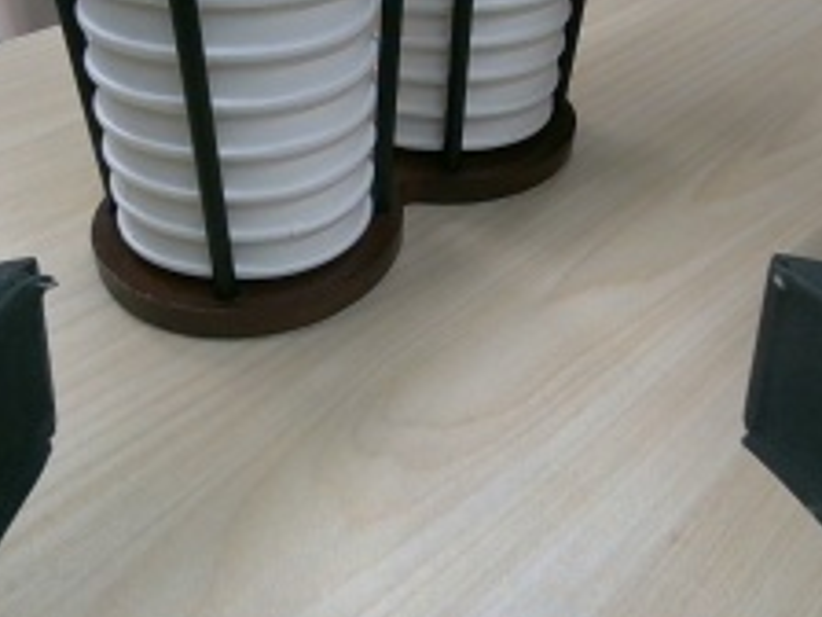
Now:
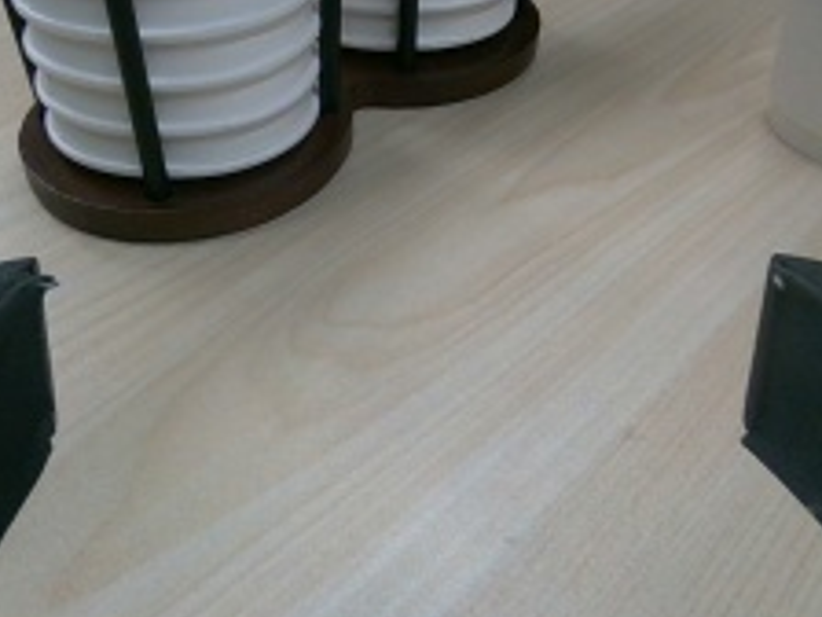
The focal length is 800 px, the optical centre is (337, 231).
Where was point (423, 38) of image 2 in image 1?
[468, 140]
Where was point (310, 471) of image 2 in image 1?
[377, 570]
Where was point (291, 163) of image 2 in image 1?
[348, 263]
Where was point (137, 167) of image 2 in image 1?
[207, 267]
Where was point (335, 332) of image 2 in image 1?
[395, 431]
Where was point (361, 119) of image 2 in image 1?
[409, 215]
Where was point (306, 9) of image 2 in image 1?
[365, 122]
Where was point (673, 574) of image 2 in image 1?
out of view
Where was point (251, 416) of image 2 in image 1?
[320, 514]
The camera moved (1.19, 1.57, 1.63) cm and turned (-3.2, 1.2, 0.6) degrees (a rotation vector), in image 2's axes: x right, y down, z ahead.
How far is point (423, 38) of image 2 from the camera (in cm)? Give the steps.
Match in image 1: (468, 140)
Lens distortion: small
Without the rotation = (468, 140) rotated by (3.2, -1.2, -0.6) degrees = (451, 93)
Parallax in y = 93 − 38 = 55 px
Pixels from centre = 93 − 231 = -138 px
Depth = (focal length × move down − pixels from centre × move ahead) / parallax = (800 × 1.57 − (-138) × 1.63) / 55 = (1256 − (-224.94)) / 55 = 1480.94 / 55 = 26.9 cm
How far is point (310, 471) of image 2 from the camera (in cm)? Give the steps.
Match in image 1: (377, 570)
Lens distortion: small
Without the rotation = (377, 570) rotated by (3.2, -1.2, -0.6) degrees = (363, 518)
Parallax in x = 363 − 310 = 53 px
Pixels from centre = 363 − 337 = 26 px
Depth = (focal length × move right − pixels from centre × move ahead) / parallax = (800 × 1.19 − 26 × 1.63) / 53 = (952 − 42.38) / 53 = 909.62 / 53 = 17.2 cm
